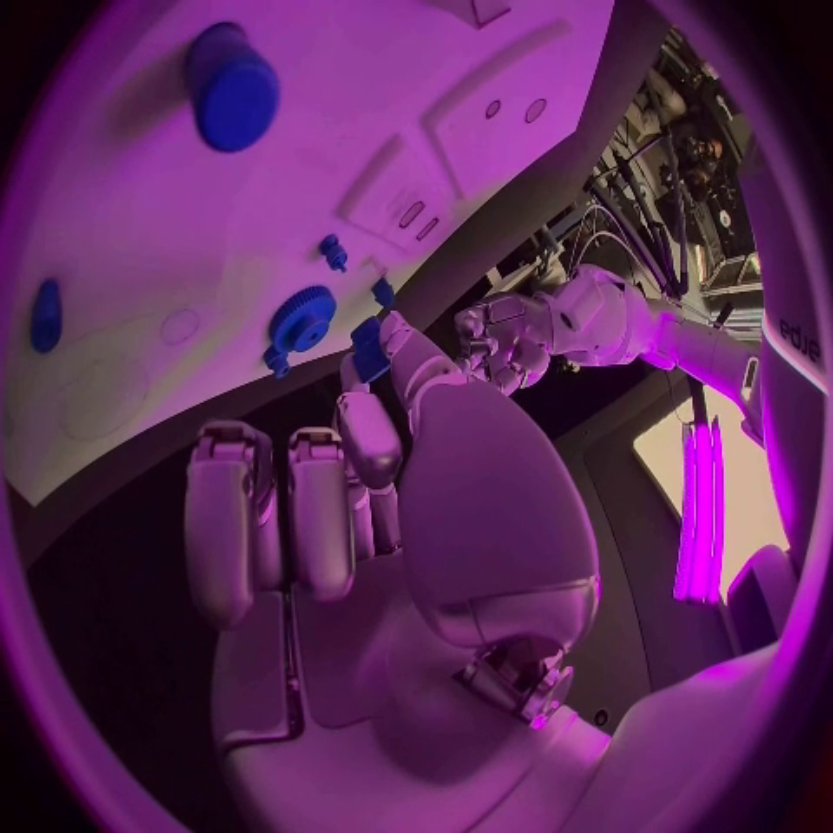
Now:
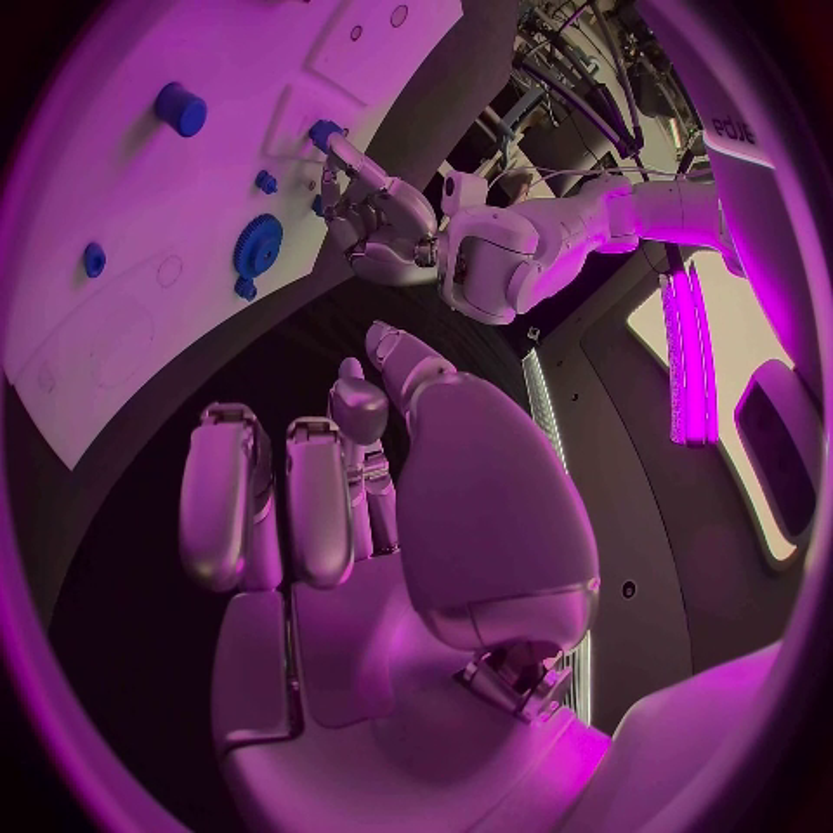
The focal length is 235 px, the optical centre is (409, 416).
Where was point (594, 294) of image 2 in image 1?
[603, 410]
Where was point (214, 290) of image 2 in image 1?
[236, 354]
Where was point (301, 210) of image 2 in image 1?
[361, 293]
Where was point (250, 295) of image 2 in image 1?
[281, 371]
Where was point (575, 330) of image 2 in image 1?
[580, 443]
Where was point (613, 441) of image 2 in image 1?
[605, 563]
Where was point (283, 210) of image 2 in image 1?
[343, 289]
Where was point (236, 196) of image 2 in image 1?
[290, 256]
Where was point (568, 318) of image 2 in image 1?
[575, 429]
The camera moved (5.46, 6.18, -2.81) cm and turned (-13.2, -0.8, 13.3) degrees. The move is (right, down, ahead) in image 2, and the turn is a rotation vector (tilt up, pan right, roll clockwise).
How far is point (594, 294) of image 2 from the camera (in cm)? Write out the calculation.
Match in image 1: (603, 410)
Lens distortion: too large to triangulate
Depth by eye ≈ 231.0 cm
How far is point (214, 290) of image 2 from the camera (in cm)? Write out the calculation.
Match in image 1: (236, 354)
Lens distortion: too large to triangulate
Depth by eye ≈ 17.6 cm
